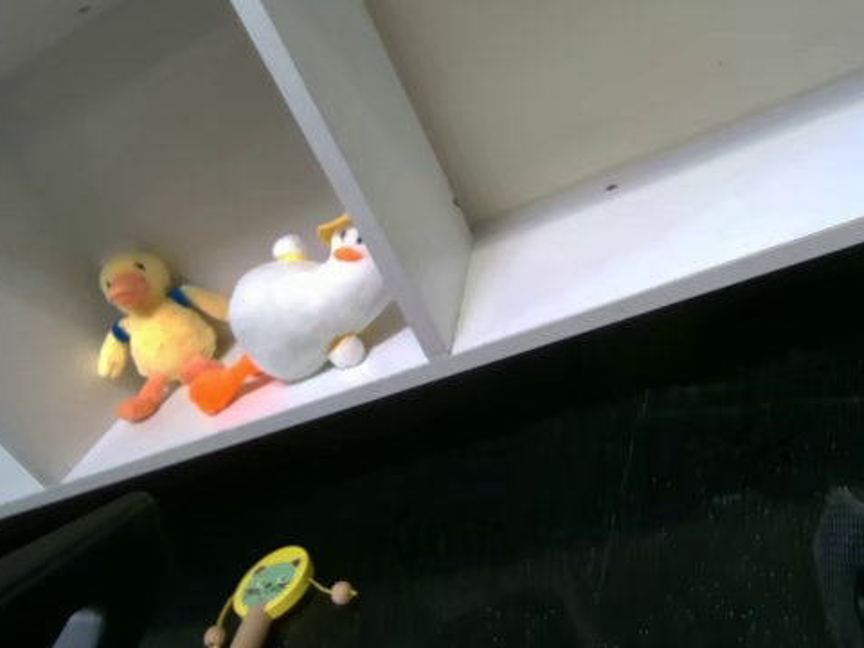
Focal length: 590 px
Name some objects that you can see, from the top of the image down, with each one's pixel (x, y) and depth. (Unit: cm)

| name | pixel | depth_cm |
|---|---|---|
| white duck plush toy | [292, 315] | 35.1 |
| yellow duck plush toy | [164, 333] | 46.3 |
| yellow rattle drum | [285, 575] | 35.2 |

